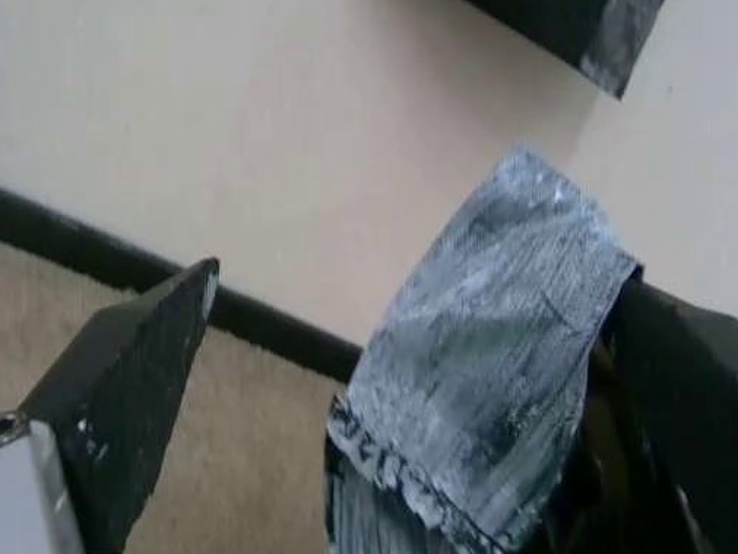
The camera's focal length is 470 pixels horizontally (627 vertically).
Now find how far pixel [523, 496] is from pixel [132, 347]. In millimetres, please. 87mm.
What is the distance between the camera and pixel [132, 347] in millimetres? 87mm.
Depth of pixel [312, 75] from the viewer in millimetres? 511mm.
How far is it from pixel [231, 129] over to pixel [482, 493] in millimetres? 484mm.
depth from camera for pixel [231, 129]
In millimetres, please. 530mm.
